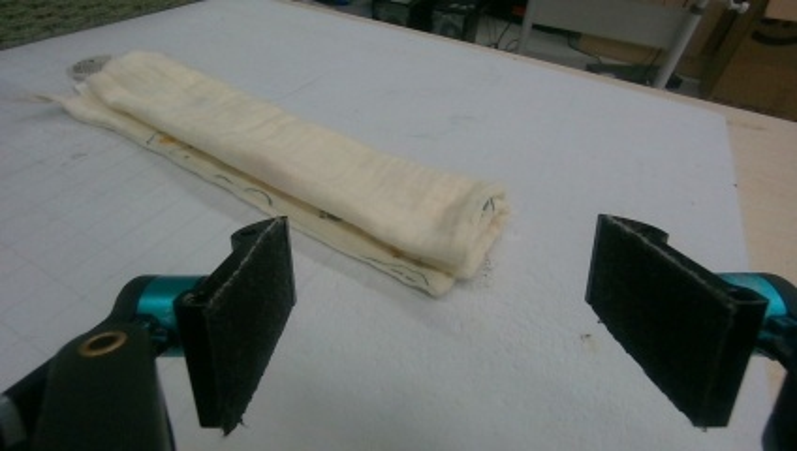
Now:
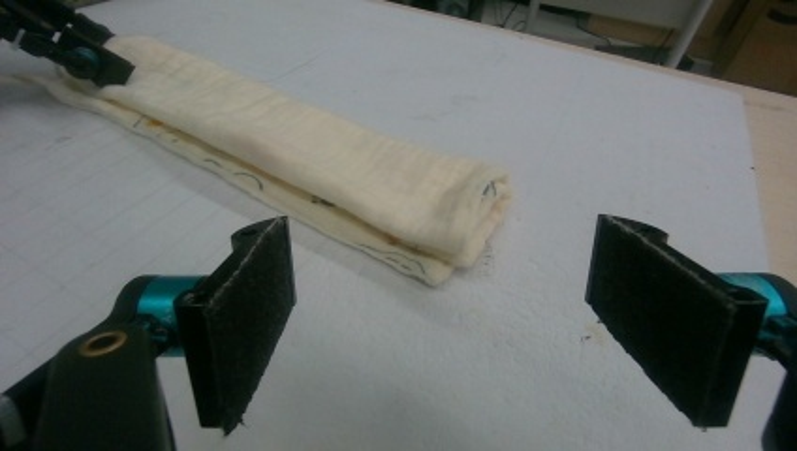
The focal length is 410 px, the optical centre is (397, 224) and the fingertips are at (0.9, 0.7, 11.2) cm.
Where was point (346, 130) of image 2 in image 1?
[352, 149]
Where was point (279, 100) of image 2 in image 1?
[287, 119]
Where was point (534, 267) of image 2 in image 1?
[531, 279]
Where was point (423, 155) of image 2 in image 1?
[426, 172]
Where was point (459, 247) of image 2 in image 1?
[461, 259]
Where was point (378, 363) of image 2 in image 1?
[385, 369]
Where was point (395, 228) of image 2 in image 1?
[400, 241]
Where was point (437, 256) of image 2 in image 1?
[439, 268]
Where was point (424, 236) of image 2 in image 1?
[428, 248]
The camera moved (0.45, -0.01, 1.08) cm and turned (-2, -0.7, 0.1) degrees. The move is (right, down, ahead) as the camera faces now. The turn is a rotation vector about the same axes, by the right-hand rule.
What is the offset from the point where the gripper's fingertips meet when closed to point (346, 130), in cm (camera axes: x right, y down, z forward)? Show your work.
Same point in image 1: (352, 149)
Lens distortion: small, but the parallax is too slight for a reliable depth
Depth ≈ 23.5 cm
Right of the camera = (x - centre x) × depth / focal length = (346 - 397) × 23.5 / 410 = -2.9 cm
Down from the camera = (y - centre y) × depth / focal length = (130 - 224) × 23.5 / 410 = -5.4 cm
From the fingertips = (right, down, depth) - fingertips = (-2.9, -5.4, 23.5) - (0.9, 0.7, 11.2) = (-3.8, -6.1, 12.3) cm
If I closed now, would that point be between the fingertips? no
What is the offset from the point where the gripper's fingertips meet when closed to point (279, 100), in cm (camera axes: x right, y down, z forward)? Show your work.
Same point in image 1: (287, 119)
Lens distortion: small, but the parallax is too slight for a reliable depth
Depth ≈ 25.2 cm
Right of the camera = (x - centre x) × depth / focal length = (279 - 397) × 25.2 / 410 = -7.3 cm
Down from the camera = (y - centre y) × depth / focal length = (100 - 224) × 25.2 / 410 = -7.6 cm
From the fingertips = (right, down, depth) - fingertips = (-7.3, -7.6, 25.2) - (0.9, 0.7, 11.2) = (-8.2, -8.3, 14.0) cm
If I closed now, would that point be between the fingertips? no
